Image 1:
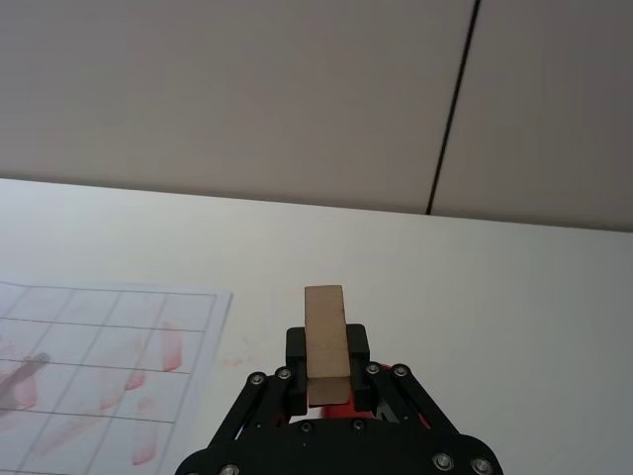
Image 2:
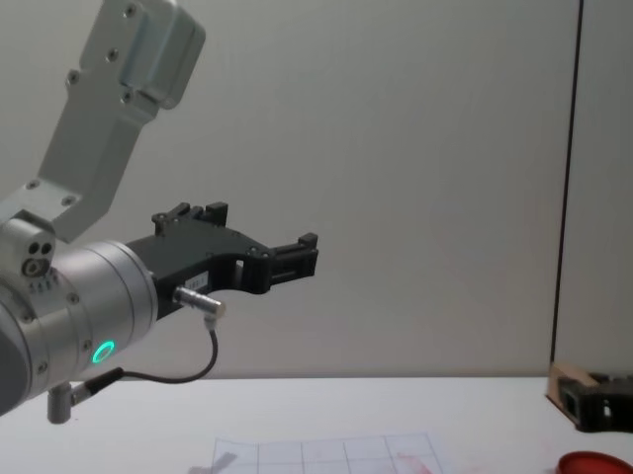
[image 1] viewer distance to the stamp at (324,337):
0.16 m
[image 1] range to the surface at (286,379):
0.14 m
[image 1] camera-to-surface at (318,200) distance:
0.40 m
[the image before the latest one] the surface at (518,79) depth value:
0.28 m
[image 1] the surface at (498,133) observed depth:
0.31 m
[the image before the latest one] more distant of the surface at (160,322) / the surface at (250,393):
The surface at (160,322)
